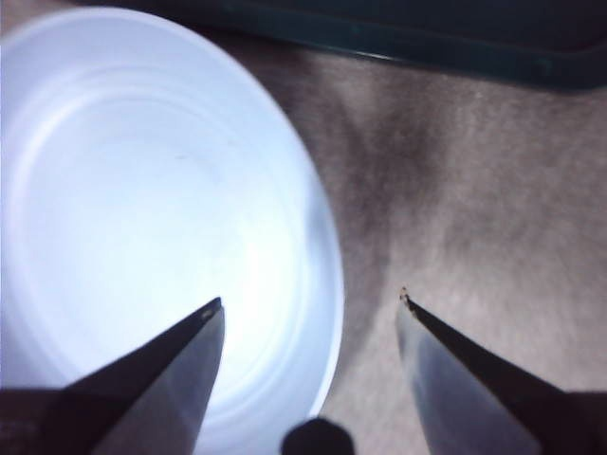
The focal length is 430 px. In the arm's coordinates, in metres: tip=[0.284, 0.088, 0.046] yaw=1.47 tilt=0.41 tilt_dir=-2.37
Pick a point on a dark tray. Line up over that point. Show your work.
Dark tray: pixel (446, 39)
Going straight down, the gripper lands at: (333, 288)
Offset right in the image ≈ 0.036 m
Offset up in the image ≈ 0.086 m
Image right, in the arm's axes = (cos(yaw), sin(yaw)) = (cos(1.47), sin(1.47)) = (0.101, 0.995)
Image up, in the arm's axes = (-sin(yaw), cos(yaw)) = (-0.995, 0.101)
Move = offset right · image right + offset up · image up = 0.036 · (0.101, 0.995) + 0.086 · (-0.995, 0.101) = (-0.082, 0.045) m
Goal = tip + move = (0.284, 0.088) + (-0.082, 0.045) = (0.202, 0.133) m
Distance to move = √((-0.082)² + 0.045²) = 0.094 m
Lined up already (within 0.02 m)? 0.094 ≥ 0.02, so no
